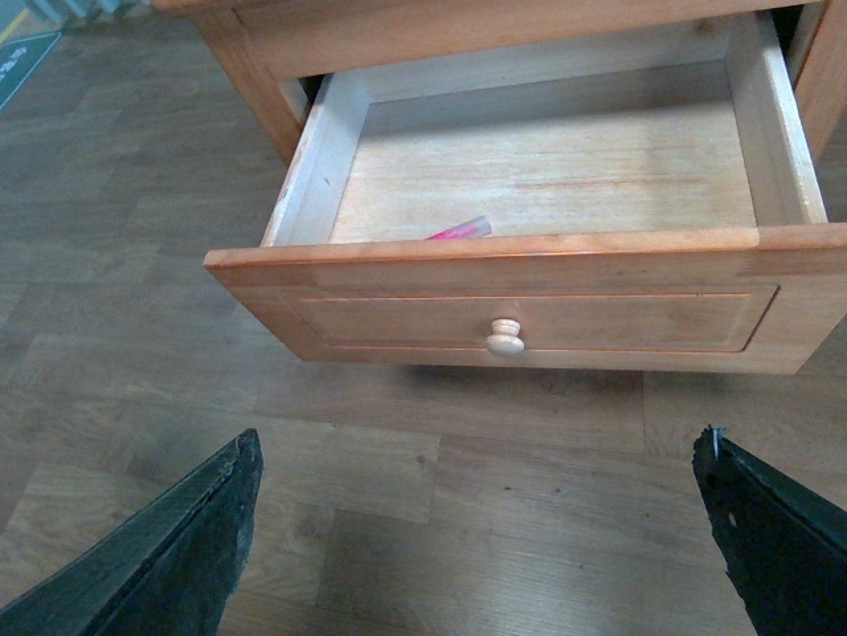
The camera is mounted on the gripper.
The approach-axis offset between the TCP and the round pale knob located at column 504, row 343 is 21 cm.
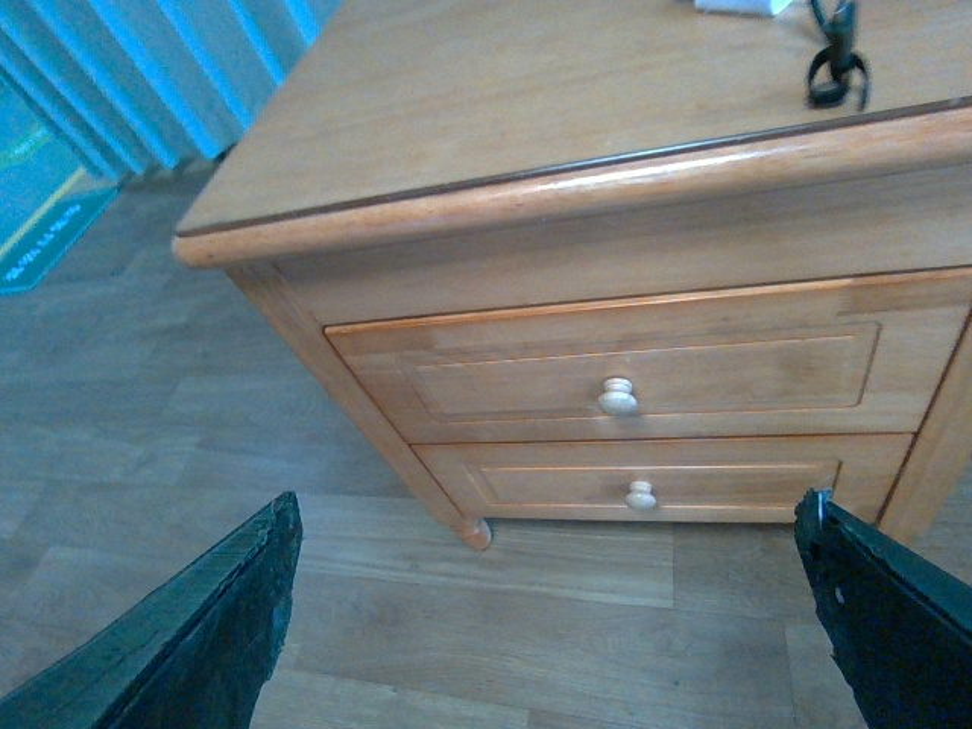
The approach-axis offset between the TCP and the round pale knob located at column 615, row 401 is 25 cm.
